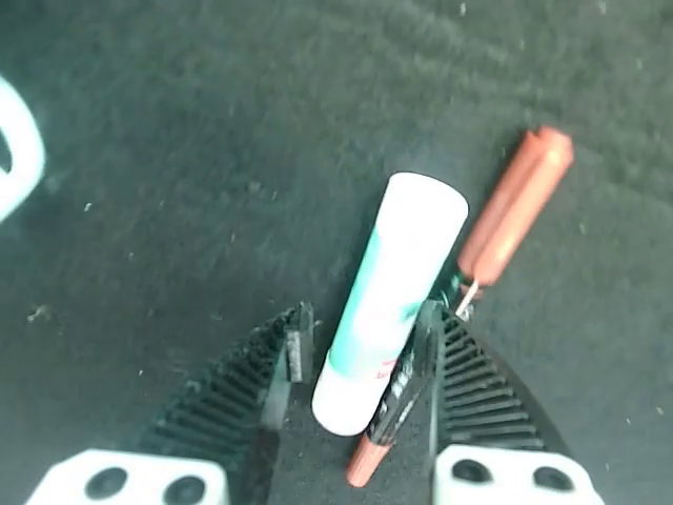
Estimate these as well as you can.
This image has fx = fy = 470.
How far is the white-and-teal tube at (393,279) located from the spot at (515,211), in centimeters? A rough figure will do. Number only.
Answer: 4
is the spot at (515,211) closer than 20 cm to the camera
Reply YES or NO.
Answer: YES
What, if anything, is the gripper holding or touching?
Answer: The gripper's fingers are around the lower part of a white-and-teal tube, with a dark marker body between the tube and the right finger.
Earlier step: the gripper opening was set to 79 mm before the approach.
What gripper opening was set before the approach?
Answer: The gripper opening was set to 79 mm.
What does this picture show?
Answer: It shows a two-fingered gripper over a dark surface, positioned around a white-and-teal tube lying beside a red and black marker.
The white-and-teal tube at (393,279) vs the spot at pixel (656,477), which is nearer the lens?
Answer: white-and-teal tube at (393,279)
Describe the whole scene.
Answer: A gripper with two dark ribbed fingers and white mounts reaches over a dark, fabric-like surface. Between and just beyond its fingers are a white-and-teal tube and a black marker with a red cap and a red end. Part of a white curved object shows at the left edge, and small pale specks are scattered over the surface.
